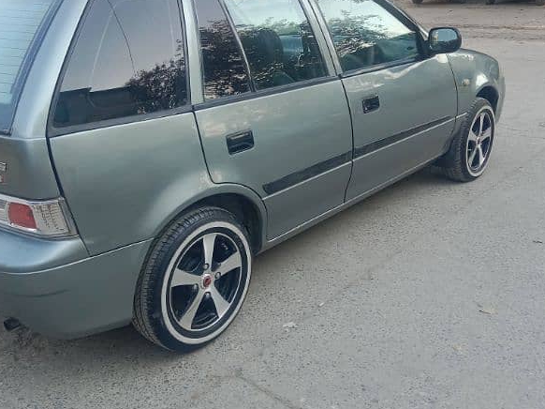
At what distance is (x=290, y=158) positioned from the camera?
10.3 ft

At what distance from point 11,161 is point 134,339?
1239 millimetres

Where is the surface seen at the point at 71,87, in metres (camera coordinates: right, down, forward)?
(-0.81, -0.47, 2.26)

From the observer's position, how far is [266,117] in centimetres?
298

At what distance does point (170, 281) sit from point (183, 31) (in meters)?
1.18

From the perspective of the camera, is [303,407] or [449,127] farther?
[449,127]

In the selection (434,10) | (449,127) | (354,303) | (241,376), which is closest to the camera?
(241,376)

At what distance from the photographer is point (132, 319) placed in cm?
263

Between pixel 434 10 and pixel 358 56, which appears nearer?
pixel 358 56

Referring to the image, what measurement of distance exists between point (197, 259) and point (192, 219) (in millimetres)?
246

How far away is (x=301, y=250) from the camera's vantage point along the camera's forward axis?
3.89 metres

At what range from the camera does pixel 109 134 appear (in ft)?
7.63

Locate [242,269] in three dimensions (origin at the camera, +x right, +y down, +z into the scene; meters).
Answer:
(-0.16, 0.34, 3.05)

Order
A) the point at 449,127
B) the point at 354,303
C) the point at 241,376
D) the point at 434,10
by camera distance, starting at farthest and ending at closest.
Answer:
the point at 434,10 > the point at 449,127 > the point at 354,303 > the point at 241,376

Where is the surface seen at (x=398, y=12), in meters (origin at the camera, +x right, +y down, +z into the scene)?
(0.88, -1.34, 4.05)

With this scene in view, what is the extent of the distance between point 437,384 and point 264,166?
51.6 inches

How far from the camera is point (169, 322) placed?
2702 millimetres

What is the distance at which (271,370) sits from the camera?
9.01 feet

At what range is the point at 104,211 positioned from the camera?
7.63 feet

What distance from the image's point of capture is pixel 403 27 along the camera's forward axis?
4.04 m

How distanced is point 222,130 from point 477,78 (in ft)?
8.99

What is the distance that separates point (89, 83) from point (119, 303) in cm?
95

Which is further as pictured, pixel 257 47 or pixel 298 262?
pixel 298 262
